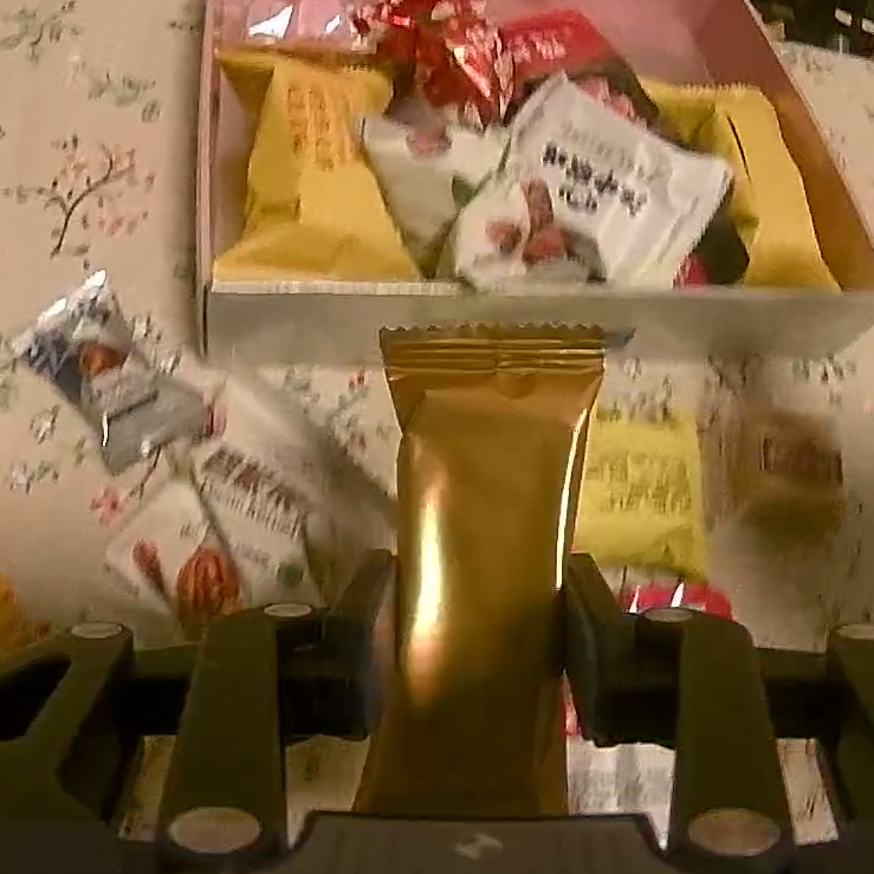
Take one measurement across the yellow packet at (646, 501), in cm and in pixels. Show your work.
True size ≈ 4.6 cm
Edges: (640, 566), (655, 420)
Size in the image = √((655 − 640)² + (566 − 420)²) = 147 px
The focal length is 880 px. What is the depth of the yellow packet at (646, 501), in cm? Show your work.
Distance from the camera = focal length × true size / size in the image = 880 × 4.6 / 147 = 27.5 cm
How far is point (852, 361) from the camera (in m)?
0.351
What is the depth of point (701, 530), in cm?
26.7
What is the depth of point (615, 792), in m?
0.231
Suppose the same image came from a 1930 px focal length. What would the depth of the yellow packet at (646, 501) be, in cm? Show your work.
Distance from the camera = focal length × true size / size in the image = 1930 × 4.6 / 147 = 60.4 cm
